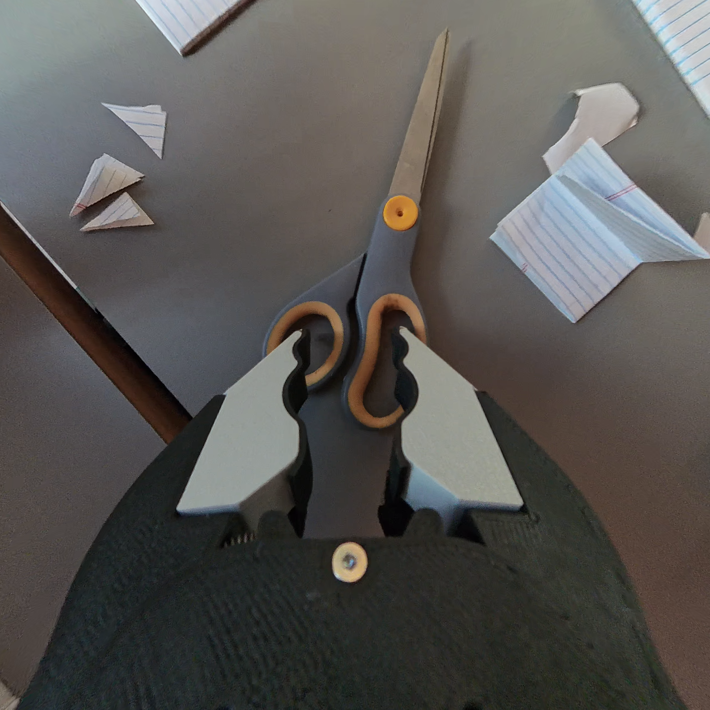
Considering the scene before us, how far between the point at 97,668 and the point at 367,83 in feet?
0.742

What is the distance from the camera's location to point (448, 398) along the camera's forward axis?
91 mm

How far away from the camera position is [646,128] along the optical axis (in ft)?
0.512

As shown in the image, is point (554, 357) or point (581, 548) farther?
point (554, 357)

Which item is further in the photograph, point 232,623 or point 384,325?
point 384,325

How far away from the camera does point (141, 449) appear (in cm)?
16.3

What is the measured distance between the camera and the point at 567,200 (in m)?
0.156

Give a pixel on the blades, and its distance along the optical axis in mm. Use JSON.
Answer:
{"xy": [422, 115], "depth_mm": 151}

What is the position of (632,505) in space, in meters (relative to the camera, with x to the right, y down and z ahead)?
(0.146, 0.079, 0.157)

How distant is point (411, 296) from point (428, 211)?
50mm

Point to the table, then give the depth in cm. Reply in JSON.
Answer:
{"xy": [269, 154], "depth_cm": 16.1}

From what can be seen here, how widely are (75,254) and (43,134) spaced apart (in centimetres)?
6.8

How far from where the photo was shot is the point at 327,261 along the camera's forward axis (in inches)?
6.33

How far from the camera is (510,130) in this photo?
0.158 meters

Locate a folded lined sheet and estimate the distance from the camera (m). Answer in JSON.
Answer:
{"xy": [568, 238], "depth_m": 0.155}

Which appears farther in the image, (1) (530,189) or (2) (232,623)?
(1) (530,189)

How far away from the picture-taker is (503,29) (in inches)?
6.21

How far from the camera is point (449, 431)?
79mm

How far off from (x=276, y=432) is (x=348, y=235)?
119 mm

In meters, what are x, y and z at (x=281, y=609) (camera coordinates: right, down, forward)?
(-0.011, 0.038, 0.045)
